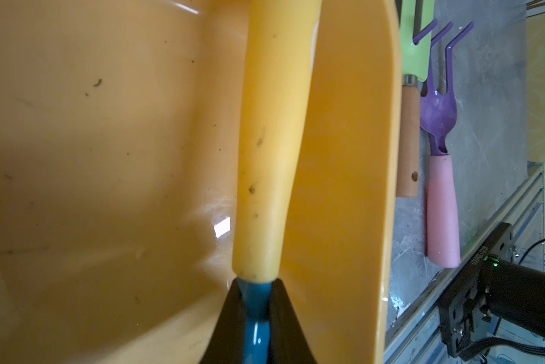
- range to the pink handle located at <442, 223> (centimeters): 21.9
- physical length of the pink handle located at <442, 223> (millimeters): 102
